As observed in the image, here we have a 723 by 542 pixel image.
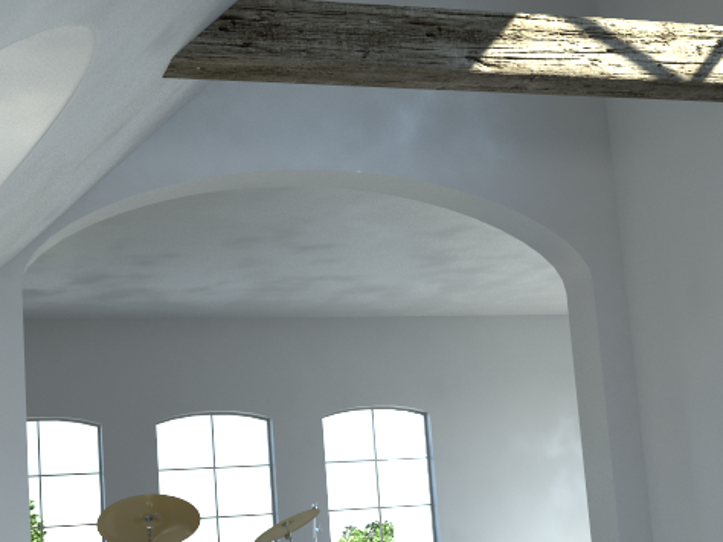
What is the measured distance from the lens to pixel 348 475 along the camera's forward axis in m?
11.2

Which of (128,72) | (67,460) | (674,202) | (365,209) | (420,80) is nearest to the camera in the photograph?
(128,72)

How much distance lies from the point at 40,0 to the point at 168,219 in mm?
5217

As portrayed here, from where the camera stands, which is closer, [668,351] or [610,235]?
[668,351]

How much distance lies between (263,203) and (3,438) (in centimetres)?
278

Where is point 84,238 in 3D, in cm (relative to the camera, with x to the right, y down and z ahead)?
(-167, -19, 814)

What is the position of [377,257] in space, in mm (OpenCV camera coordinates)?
(108, -91, 9241)

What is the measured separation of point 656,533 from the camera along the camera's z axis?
604 cm

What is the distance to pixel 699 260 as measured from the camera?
5753mm

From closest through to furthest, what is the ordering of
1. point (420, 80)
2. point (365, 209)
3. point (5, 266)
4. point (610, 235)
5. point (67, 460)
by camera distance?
point (420, 80) → point (5, 266) → point (610, 235) → point (365, 209) → point (67, 460)

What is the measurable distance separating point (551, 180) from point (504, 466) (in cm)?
564

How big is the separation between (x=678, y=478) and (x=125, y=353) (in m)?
5.81

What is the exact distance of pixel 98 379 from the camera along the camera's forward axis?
10.6m

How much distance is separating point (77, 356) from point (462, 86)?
6.30 metres

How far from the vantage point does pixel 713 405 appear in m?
5.64

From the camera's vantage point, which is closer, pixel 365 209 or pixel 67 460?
pixel 365 209

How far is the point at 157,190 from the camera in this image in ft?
18.7

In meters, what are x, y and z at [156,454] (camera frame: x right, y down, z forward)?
(-1.62, 1.45, 10.59)

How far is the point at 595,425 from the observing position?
20.4 ft

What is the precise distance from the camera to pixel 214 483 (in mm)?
10794

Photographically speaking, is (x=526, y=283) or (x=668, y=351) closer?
(x=668, y=351)

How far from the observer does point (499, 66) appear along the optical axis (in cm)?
489

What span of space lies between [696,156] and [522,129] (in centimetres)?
88
